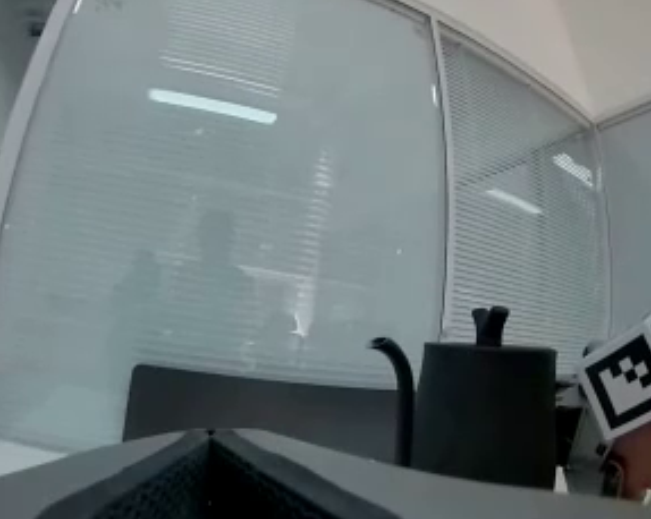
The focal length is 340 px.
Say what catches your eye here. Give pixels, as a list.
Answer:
- kettle (488, 413)

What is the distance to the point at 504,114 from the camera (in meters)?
1.412

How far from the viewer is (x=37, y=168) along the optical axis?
60.5 cm

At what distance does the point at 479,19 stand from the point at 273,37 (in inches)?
44.27

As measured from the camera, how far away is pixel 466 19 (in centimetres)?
140.2

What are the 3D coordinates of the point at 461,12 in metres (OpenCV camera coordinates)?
(0.677, -1.080, 1.399)

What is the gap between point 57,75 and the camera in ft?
2.100

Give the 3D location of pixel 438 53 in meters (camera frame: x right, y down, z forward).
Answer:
(0.471, -0.771, 1.249)

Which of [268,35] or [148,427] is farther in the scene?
[268,35]

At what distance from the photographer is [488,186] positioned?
1.280 meters

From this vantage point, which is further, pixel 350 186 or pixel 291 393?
pixel 350 186

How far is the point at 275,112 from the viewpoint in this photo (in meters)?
0.905

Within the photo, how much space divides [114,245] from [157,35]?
24.42 inches

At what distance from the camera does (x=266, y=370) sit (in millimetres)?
821

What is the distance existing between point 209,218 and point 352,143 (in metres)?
0.483

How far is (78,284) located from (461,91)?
1.459 meters

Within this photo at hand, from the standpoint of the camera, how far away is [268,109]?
897 mm
